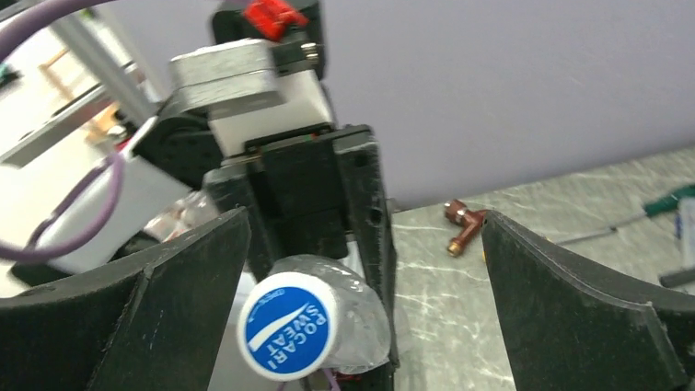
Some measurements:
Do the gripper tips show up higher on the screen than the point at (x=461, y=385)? yep
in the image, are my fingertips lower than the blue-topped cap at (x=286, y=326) nope
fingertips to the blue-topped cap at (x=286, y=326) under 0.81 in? nope
